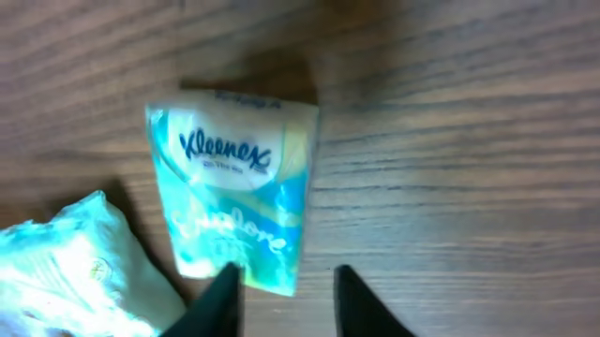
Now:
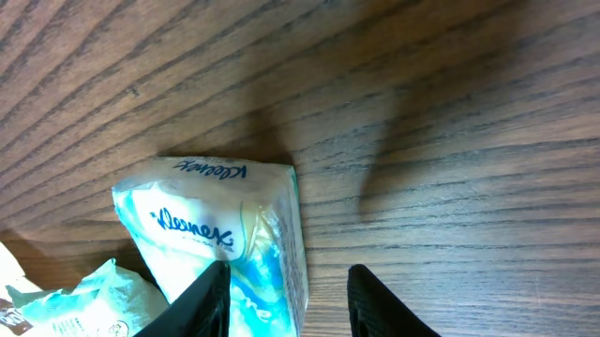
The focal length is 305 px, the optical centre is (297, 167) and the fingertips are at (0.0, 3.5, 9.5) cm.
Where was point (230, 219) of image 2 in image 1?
[271, 140]
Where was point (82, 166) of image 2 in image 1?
[86, 82]
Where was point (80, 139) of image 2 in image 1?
[94, 50]
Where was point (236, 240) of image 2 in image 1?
[273, 161]
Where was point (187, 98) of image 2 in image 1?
[237, 19]
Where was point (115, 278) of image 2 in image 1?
[101, 211]
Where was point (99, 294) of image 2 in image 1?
[82, 226]
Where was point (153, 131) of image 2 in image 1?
[189, 52]
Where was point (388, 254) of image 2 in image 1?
[389, 195]
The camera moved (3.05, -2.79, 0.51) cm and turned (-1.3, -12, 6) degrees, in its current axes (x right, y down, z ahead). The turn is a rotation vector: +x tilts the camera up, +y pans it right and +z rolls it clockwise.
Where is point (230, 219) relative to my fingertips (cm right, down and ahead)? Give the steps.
Same point in image 1: (271, 140)
Lens distortion: small
Corrected for the turn = (271, 140) rotated by (1.3, 12, -6) degrees = (332, 132)
Parallax in x = 332 − 230 = 102 px
Pixels from centre = 332 − 297 = 35 px
Depth = (focal length × move right − pixels from centre × move ahead) / parallax = (305 × 3.05 − 35 × 0.51) / 102 = (930.25 − 17.85) / 102 = 912.4 / 102 = 8.9 cm
Right of the camera = (x − centre x) × depth / focal length = (230 − 297) × 8.9 / 305 = -2.0 cm
Down from the camera = (y − centre y) × depth / focal length = (219 − 167) × 8.9 / 305 = 1.5 cm
From the fingertips = (right, down, depth) − fingertips = (-2.0, 1.5, 8.9) − (0.0, 3.5, 9.5) = (-2.0, -2.0, -0.6) cm
Would the fingertips close on that exact spot? no
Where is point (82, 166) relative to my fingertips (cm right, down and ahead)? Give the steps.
Same point in image 1: (86, 82)
Lens distortion: small
Corrected for the turn = (86, 82) rotated by (1.3, 12, -6) degrees = (162, 101)
Parallax in x = 162 − 82 = 80 px
Pixels from centre = 162 − 297 = -135 px
Depth = (focal length × move right − pixels from centre × move ahead) / parallax = (305 × 3.05 − (-135) × 0.51) / 80 = (930.25 − (-68.85)) / 80 = 999.1 / 80 = 12.5 cm
Right of the camera = (x − centre x) × depth / focal length = (82 − 297) × 12.5 / 305 = -8.8 cm
Down from the camera = (y − centre y) × depth / focal length = (166 − 167) × 12.5 / 305 = 0.0 cm
From the fingertips = (right, down, depth) − fingertips = (-8.8, 0.0, 12.5) − (0.0, 3.5, 9.5) = (-8.8, -3.5, 3.0) cm
Would the fingertips close on that exact spot? no
